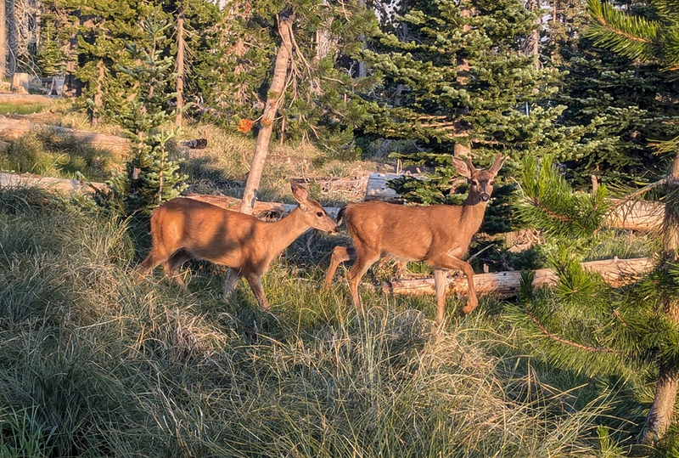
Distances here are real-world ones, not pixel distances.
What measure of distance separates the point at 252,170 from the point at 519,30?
4041mm

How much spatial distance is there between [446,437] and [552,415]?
257 centimetres

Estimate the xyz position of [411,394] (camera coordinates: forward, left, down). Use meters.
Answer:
(9.07, -0.42, 0.97)

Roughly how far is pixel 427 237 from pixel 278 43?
155 inches

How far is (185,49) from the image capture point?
44594 mm

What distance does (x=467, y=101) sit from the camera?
17984 mm

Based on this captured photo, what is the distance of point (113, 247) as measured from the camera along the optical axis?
1766 cm

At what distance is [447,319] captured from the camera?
15.7 metres

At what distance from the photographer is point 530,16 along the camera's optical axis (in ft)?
59.9

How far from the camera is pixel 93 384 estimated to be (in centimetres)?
1027

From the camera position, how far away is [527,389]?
11.5m

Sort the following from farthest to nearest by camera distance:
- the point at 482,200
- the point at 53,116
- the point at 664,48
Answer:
the point at 53,116, the point at 482,200, the point at 664,48

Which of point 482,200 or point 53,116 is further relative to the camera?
point 53,116

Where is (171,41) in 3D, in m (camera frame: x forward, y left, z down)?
(43.59, 4.74, -5.28)

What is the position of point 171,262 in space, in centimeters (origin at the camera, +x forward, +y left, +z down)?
(1853, 200, 40)

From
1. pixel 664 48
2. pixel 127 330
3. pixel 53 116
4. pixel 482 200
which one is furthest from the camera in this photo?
pixel 53 116

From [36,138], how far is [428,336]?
20.4 metres

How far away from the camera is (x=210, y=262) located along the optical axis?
19.4 m

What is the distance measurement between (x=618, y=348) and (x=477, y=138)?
377 inches

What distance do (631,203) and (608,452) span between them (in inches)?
56.7

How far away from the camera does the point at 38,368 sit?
1035cm

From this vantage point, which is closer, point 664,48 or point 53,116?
point 664,48

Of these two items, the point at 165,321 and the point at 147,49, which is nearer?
the point at 165,321
